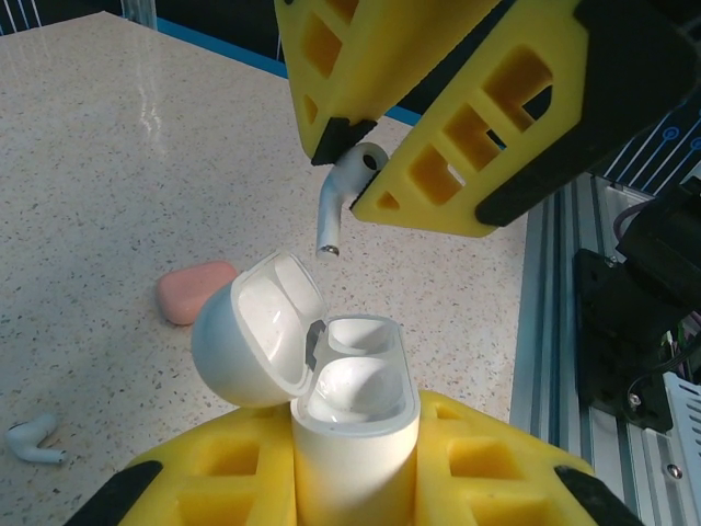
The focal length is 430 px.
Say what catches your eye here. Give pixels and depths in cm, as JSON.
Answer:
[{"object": "pink case", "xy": [195, 289], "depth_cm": 30.5}, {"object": "white charging case", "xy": [352, 433], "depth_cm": 6.1}, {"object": "aluminium rail", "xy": [558, 329], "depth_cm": 39.3}]

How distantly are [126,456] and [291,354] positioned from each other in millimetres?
225

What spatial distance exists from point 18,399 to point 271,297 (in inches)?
10.24

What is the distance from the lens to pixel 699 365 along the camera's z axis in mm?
385

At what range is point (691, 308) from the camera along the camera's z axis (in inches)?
13.11

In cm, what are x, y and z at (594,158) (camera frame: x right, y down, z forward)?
(3.6, -1.5, 6.2)

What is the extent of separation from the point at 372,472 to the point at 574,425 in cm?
31.9

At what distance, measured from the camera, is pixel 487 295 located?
394mm

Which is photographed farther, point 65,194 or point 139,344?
point 65,194

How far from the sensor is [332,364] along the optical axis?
7.9cm

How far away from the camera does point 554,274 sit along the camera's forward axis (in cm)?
45.0

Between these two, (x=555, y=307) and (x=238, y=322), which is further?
(x=555, y=307)

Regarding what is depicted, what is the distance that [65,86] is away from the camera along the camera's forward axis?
494mm

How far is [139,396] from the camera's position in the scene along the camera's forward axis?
10.43 inches

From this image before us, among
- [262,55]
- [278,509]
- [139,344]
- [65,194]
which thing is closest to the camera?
[278,509]

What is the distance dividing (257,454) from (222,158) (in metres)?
0.43

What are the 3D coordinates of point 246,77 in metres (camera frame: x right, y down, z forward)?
(-0.149, -0.266, 0.609)

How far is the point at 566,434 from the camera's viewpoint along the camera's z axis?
1.023ft
